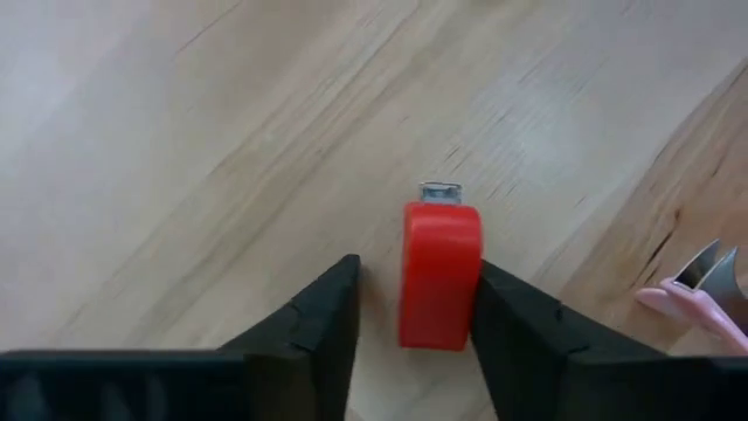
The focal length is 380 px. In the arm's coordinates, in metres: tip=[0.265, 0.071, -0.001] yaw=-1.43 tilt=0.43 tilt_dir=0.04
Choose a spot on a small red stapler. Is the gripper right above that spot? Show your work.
Small red stapler: at (441, 275)
Going straight down, the gripper lands at: (411, 280)
Gap right in the picture ~ 0.004 m
Gap up in the picture ~ 0.004 m
Picture right, in the arm's axes = (cos(yaw), sin(yaw)) = (cos(-1.43), sin(-1.43)) = (0.140, -0.990)
Picture up, in the arm's axes = (-sin(yaw), cos(yaw)) = (0.990, 0.140)
Move = gap right * picture right + gap up * picture up = 0.004 * (0.140, -0.990) + 0.004 * (0.990, 0.140) = (0.005, -0.003) m
Target = tip + move = (0.265, 0.071) + (0.005, -0.003) = (0.270, 0.068) m
Distance to move = sqrt(0.005**2 + (-0.003)**2) = 0.006 m
Lined up (within 0.02 m)? 0.006 < 0.02, so yes
